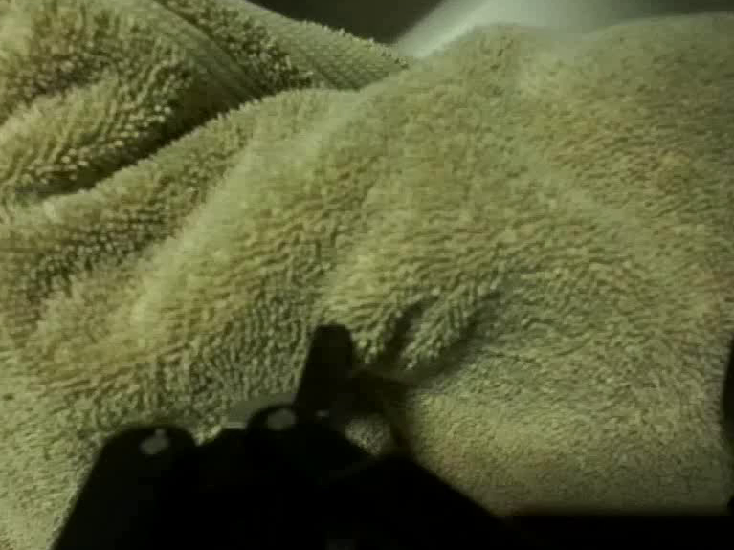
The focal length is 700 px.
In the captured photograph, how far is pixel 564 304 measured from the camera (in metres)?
0.152

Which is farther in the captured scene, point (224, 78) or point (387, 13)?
point (387, 13)

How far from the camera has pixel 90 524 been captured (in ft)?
0.304

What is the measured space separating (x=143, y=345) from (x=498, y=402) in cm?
7.8

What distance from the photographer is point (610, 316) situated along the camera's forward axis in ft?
0.502

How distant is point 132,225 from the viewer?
0.152 meters

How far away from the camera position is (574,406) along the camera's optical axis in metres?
0.157

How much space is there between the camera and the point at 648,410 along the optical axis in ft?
0.510

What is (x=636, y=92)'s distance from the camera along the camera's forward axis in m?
0.162

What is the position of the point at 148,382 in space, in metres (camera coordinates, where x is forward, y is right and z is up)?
(0.144, -0.044, -0.022)

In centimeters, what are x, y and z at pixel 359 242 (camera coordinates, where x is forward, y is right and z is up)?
(14.8, -0.2, 0.7)

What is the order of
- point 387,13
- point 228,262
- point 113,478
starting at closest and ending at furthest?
point 113,478 < point 228,262 < point 387,13

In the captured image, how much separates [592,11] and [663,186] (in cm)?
17.2

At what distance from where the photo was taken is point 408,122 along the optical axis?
156mm

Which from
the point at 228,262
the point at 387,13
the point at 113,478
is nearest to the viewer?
the point at 113,478

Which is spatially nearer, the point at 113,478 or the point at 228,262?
the point at 113,478

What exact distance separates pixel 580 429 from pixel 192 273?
92 millimetres

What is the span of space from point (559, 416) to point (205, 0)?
13.1cm

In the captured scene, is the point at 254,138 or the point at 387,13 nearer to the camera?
the point at 254,138

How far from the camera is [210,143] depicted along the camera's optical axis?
0.163m

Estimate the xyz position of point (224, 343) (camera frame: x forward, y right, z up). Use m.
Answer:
(0.145, -0.029, -0.014)

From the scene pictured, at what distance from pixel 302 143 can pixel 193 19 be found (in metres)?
0.044
